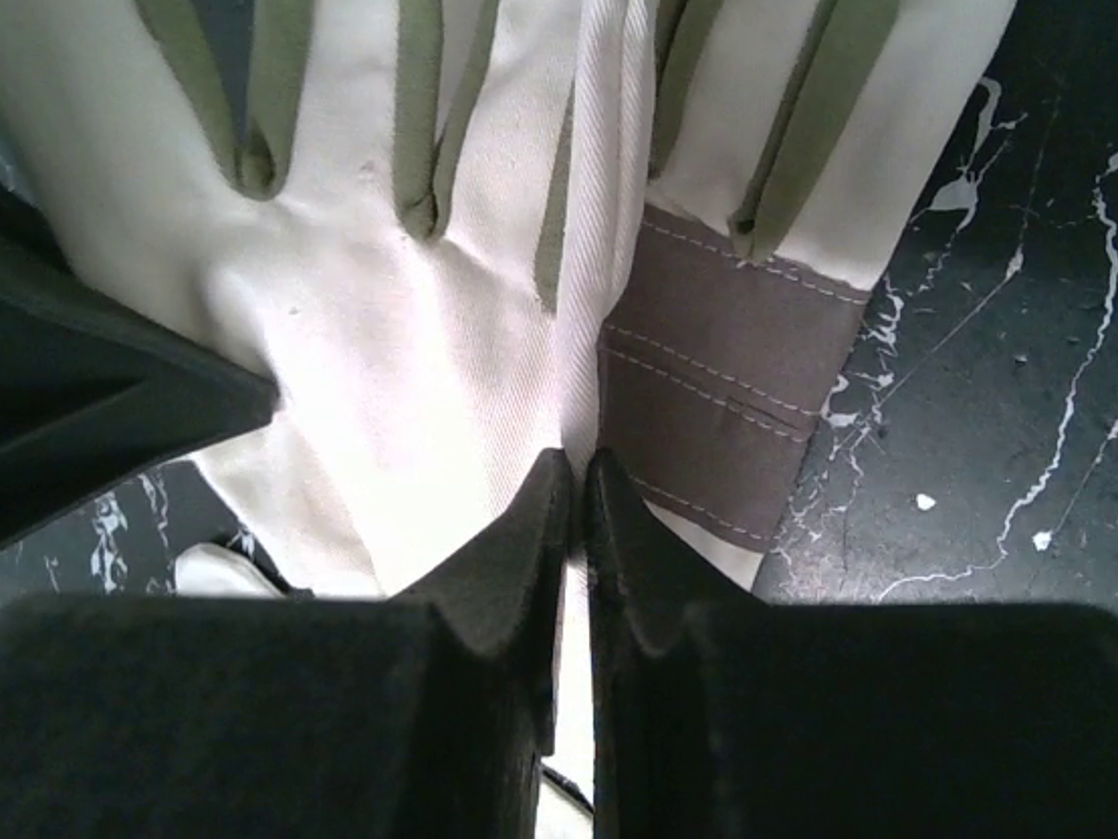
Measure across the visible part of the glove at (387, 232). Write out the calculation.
Actual size ≈ 10.9 cm
Edges: (55, 232), (632, 232)
Apparent size = 632 − 55 = 577 px
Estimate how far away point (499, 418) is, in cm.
17.0
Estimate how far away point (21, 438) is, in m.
0.141
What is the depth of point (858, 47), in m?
0.167
